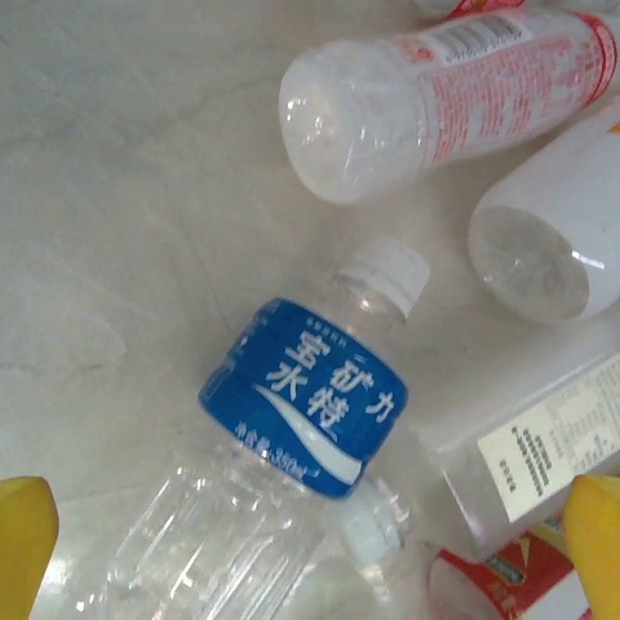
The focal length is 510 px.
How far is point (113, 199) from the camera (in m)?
0.199
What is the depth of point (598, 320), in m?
0.204
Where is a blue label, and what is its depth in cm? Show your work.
Location: (306, 394)
Endpoints: (233, 347), (380, 447)
Apparent size = √((380 − 233)² + (447 − 347)²) = 178 px
Actual size ≈ 5.9 cm
Distance = focal length × actual size / apparent size = 510 × 5.9 / 178 = 16.9 cm
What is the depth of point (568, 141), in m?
0.201
